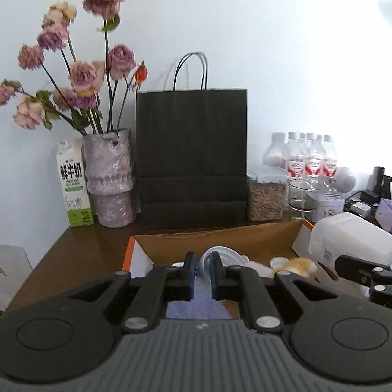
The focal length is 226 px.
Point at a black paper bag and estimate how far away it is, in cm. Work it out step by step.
Pixel: (193, 157)
Edges: (135, 158), (246, 156)
Apparent size = sqrt((246 - 135)**2 + (158 - 156)**2) = 111 px
Real size ~ 25.5 cm
Distance = focal length * real size / apparent size = 226 * 25.5 / 111 = 51.9 cm
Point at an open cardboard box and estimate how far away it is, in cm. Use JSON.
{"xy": [220, 238], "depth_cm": 40.0}
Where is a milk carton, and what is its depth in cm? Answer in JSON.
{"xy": [74, 184], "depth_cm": 51.7}
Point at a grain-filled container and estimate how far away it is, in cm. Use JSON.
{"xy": [265, 193], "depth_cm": 54.2}
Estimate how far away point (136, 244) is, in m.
0.371
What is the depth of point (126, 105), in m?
0.529
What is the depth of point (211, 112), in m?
0.471
